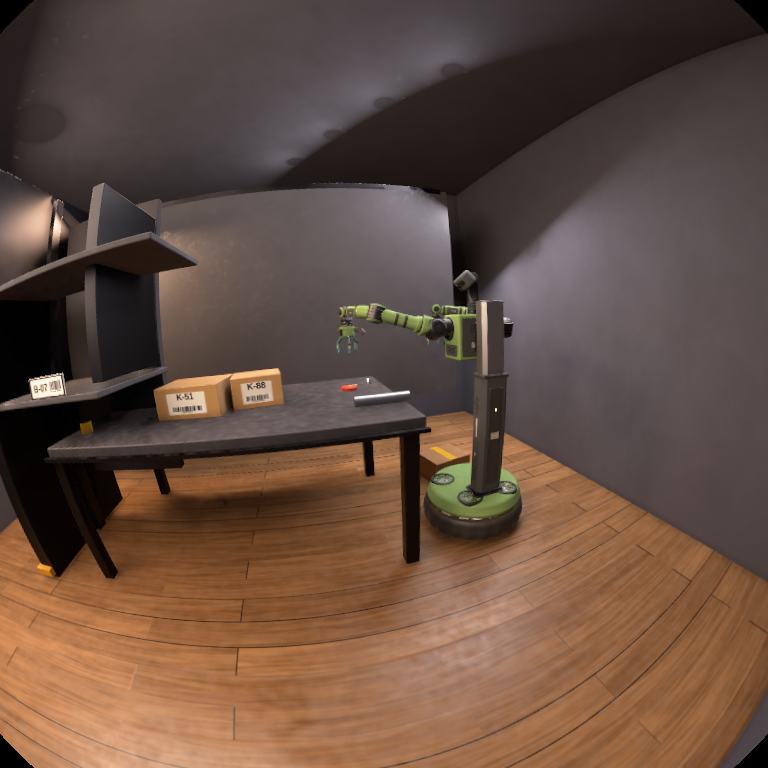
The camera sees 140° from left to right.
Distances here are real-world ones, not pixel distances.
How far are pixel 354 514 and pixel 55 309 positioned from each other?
2.325 meters

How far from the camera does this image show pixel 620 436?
1624 millimetres

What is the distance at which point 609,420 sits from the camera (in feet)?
5.637

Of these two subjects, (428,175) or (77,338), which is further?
(428,175)

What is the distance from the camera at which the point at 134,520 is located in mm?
1530

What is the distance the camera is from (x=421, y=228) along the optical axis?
2288 mm

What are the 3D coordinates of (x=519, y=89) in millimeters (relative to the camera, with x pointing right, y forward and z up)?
(868, 1234, 1887)

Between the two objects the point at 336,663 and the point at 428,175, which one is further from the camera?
the point at 428,175

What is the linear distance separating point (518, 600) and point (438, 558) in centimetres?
46.7

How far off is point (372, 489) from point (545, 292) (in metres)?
2.022

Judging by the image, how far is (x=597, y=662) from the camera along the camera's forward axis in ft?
2.002

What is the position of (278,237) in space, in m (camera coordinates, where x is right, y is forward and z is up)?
(-0.775, 2.040, 1.076)

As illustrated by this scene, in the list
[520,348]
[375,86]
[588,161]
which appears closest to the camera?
[375,86]

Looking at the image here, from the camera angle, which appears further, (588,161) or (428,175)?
(428,175)

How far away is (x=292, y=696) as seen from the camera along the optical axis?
0.642 meters

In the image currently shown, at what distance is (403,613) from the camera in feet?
3.448

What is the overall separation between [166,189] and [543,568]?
415.2 centimetres

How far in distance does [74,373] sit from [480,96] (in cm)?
324.8

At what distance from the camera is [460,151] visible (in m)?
2.199

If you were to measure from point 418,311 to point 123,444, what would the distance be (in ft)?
7.011

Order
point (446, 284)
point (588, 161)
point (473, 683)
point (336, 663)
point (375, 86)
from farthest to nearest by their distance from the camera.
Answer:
point (446, 284), point (588, 161), point (375, 86), point (336, 663), point (473, 683)

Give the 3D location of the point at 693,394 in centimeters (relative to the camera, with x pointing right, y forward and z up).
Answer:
(164.9, 108.7, -5.6)

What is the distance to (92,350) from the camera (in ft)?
2.936
